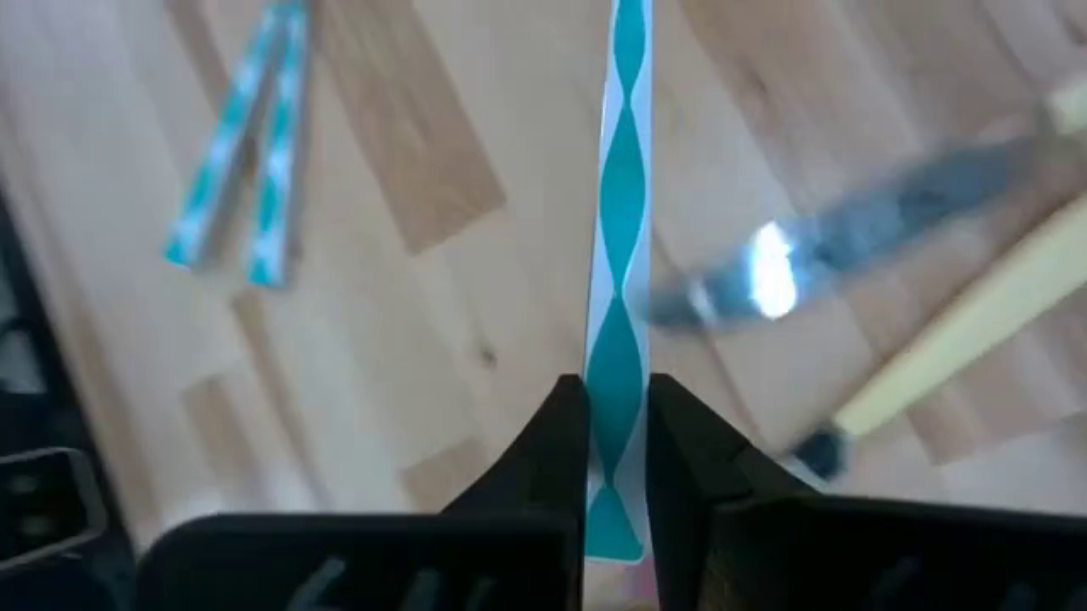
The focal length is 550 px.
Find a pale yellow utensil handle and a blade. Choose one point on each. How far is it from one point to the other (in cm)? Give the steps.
Pale yellow utensil handle: at (1040, 272), depth ≈ 16.2 cm
Blade: at (805, 252), depth ≈ 18.0 cm
Difference in the image plane ≈ 6.3 cm
Depth difference = 18.0 - 16.2 = 1.8 cm
Total distance = √(difference in the image plane² + depth difference²) = √(6.3² + 1.8²) = 6.6 cm
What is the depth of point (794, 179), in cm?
18.1
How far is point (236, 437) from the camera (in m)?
0.238
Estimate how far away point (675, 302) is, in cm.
19.0
